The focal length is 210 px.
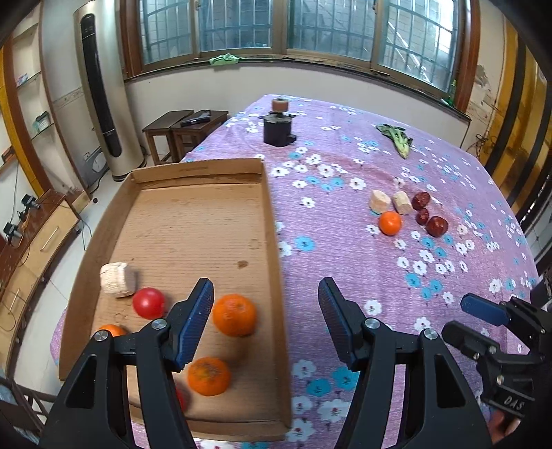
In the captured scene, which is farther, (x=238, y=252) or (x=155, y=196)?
(x=155, y=196)

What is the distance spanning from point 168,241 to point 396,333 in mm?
234

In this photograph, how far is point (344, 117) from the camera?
1.799 ft

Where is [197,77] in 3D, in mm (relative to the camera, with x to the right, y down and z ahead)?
(-489, -1078, 1211)

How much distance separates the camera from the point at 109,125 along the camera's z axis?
3.982 feet

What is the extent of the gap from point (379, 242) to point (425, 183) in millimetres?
234

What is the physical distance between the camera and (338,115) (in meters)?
0.56

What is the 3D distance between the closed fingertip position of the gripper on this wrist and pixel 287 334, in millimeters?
45

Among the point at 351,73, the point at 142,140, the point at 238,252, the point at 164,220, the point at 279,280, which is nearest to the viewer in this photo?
the point at 279,280

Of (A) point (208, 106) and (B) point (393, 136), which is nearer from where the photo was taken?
(B) point (393, 136)

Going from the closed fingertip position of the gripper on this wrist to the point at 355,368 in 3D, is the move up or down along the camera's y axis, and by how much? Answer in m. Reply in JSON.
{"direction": "down", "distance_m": 0.018}

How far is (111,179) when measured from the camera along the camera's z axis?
1632 mm

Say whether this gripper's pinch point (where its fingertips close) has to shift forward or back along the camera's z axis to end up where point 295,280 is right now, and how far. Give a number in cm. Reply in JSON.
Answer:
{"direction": "forward", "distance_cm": 8.4}

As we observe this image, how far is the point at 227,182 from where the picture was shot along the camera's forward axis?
300 millimetres

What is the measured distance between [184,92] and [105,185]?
3.723 feet

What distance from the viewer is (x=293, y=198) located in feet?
0.98

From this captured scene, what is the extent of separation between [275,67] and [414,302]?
1.41 meters

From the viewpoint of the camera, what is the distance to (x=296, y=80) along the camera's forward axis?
1.10 meters

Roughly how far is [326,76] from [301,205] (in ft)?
3.95

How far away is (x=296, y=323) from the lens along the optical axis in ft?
0.60

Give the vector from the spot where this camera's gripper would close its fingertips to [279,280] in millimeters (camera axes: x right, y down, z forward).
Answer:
(12, 9, 39)

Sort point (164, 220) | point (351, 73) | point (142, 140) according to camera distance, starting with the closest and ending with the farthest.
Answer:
point (164, 220) < point (351, 73) < point (142, 140)

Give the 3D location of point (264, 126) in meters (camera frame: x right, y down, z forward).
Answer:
(-0.003, -0.197, 0.389)

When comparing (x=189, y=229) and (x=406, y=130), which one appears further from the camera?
(x=406, y=130)

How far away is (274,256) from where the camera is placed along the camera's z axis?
192 millimetres

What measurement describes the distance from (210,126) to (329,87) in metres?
0.80

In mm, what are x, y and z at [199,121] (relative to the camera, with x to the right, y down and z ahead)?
(-428, -677, 1214)
